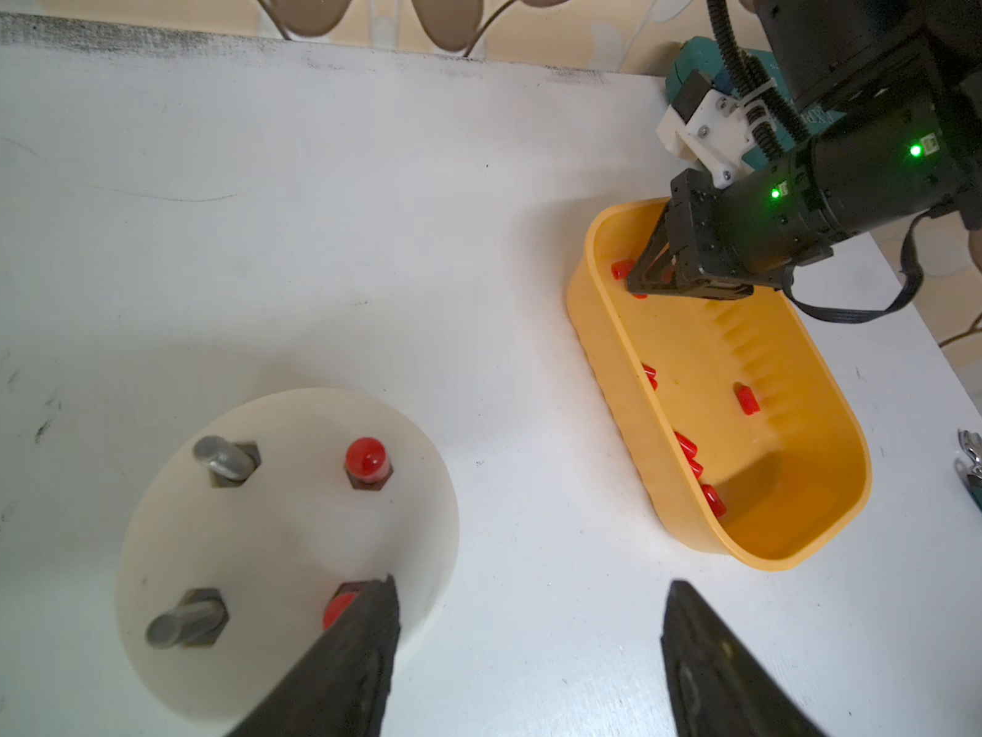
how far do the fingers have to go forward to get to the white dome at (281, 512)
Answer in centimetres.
approximately 3.3 cm
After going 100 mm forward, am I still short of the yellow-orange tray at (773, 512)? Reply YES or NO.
YES
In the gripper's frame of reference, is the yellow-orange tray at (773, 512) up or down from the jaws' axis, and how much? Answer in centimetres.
down: 14.5 cm
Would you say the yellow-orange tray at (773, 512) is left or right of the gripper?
right
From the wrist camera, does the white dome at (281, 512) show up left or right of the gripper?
left
